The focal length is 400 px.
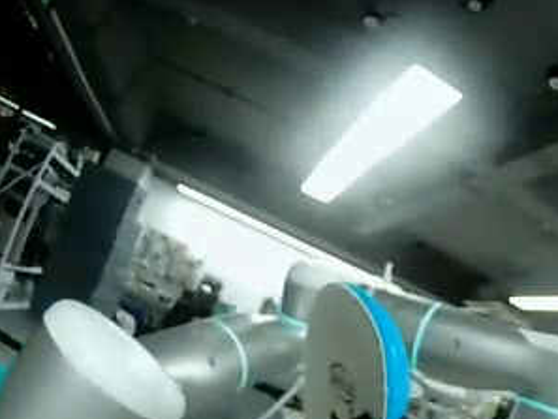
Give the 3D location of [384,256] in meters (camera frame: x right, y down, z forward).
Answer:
(1.251, 0.555, 4.591)

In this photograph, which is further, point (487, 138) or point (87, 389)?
point (487, 138)

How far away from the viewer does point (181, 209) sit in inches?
197.57

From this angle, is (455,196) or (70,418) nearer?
(70,418)

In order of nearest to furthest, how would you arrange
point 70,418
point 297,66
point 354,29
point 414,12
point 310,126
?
point 70,418 < point 414,12 < point 354,29 < point 297,66 < point 310,126

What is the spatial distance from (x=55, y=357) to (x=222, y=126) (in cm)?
437.3

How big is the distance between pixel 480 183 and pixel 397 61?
3.808ft

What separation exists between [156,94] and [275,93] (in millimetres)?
1679

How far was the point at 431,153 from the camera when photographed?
3.134 metres

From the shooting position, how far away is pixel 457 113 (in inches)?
102.82

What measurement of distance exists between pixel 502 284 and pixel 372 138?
3265 millimetres

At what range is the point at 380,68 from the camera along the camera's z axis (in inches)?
104.87

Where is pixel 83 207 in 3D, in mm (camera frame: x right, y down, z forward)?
(-961, -47, 1774)

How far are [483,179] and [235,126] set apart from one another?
2.612 metres

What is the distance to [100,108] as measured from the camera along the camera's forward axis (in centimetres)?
445.1

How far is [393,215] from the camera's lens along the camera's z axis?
3930 millimetres

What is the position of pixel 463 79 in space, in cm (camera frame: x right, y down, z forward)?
(115.5, -90.9, 234.6)

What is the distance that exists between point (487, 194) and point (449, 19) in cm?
155.4

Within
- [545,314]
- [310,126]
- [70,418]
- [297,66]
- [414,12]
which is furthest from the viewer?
[545,314]

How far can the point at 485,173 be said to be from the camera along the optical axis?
2660 millimetres

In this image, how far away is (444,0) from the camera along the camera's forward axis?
1.928 meters

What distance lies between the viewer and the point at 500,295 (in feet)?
14.446

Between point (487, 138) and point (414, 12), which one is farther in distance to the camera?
point (487, 138)
